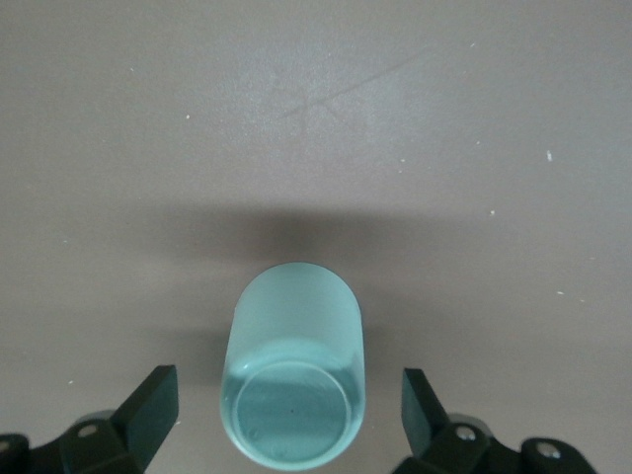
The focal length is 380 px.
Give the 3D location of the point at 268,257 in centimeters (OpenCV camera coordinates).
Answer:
(-2.9, 1.1, 21.8)

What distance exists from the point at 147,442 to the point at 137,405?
1.4 cm

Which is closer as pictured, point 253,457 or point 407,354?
point 253,457

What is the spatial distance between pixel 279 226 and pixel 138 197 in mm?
80

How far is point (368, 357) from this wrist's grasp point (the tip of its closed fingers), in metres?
0.078

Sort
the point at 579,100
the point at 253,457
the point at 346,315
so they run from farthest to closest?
the point at 579,100 > the point at 346,315 > the point at 253,457

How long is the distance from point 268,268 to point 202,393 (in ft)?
0.294

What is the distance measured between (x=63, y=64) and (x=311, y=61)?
0.131 m

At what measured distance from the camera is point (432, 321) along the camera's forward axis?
22.5cm

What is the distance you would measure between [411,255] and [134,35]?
190mm

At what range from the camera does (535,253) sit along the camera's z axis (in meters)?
0.218

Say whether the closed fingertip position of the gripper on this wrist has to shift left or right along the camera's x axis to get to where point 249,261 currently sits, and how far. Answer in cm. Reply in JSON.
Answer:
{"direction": "left", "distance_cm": 2.9}

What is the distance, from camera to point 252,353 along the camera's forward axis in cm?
14.1

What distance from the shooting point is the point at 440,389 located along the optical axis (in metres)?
0.233

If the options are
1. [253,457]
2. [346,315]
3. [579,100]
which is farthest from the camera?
[579,100]

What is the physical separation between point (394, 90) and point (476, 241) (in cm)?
9.6

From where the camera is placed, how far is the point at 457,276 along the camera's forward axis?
0.723 feet

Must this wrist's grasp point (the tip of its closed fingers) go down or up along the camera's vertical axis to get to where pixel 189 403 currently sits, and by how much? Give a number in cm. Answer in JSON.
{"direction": "down", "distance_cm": 4.2}

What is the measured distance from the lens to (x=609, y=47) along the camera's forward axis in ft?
0.653

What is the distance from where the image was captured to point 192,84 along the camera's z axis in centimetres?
20.2

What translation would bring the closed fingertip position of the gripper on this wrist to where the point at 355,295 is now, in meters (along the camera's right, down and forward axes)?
(0.033, -0.027, 0.059)

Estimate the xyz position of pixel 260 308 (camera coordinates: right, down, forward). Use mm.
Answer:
(-26, 32, 173)

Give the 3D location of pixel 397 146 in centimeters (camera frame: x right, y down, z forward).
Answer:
(4.3, -5.0, 20.8)

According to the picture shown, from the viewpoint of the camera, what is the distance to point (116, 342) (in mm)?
227

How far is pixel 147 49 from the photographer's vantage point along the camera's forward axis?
0.651 feet

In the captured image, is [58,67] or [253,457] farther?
[58,67]
